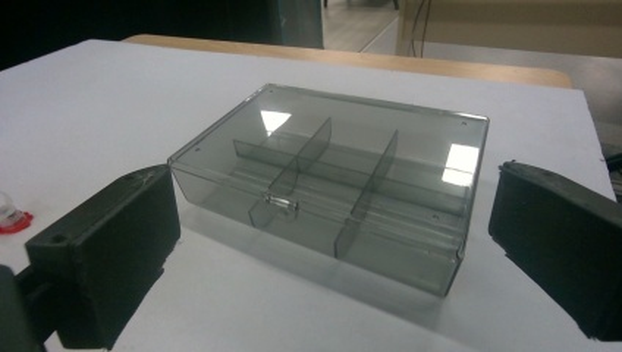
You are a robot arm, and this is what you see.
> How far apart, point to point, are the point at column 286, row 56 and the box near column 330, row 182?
35.1 cm
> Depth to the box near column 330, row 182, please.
25.0 cm
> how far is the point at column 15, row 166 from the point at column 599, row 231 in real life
42.1 cm
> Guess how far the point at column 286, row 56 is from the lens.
53.0 cm
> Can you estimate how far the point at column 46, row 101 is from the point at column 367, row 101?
42.8 cm
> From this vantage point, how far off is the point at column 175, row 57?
50.8 cm
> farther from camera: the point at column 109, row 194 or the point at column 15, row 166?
the point at column 15, row 166
